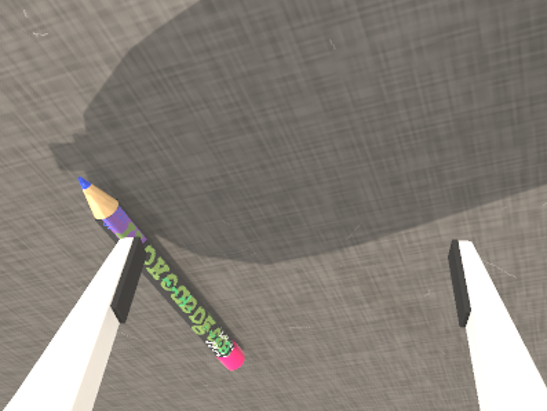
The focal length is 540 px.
Operator: Are the camera and the pencil at (x=164, y=276) separated by more than 39 centimeters?
[A] Yes
[B] No
Robot: B
Operator: Are the camera and the point at (x=105, y=51) separated by more than 6 centimeters?
[A] Yes
[B] No
Robot: A
Operator: Are the camera and the point at (x=324, y=73) separated by more than 30 centimeters?
[A] No
[B] Yes
Robot: A
Operator: Are the camera and the point at (x=397, y=306) separated by more than 12 centimeters?
[A] No
[B] Yes
Robot: B
